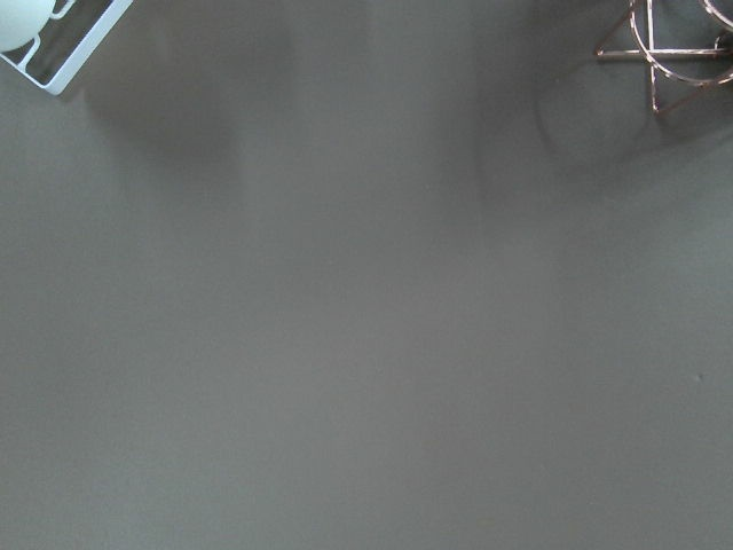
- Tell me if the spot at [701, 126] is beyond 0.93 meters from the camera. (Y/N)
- N.
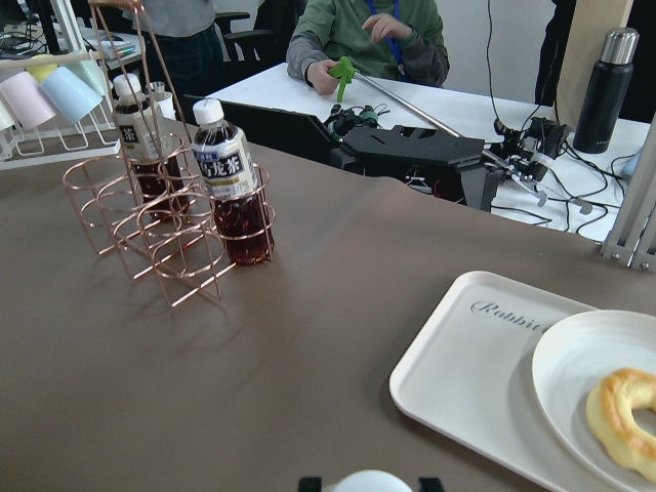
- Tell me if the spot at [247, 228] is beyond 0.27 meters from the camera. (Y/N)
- Y.
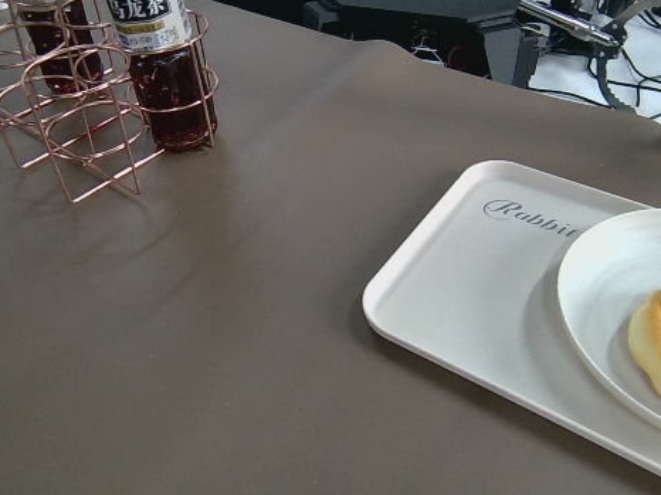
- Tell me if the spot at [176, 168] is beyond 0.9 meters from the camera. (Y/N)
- N.
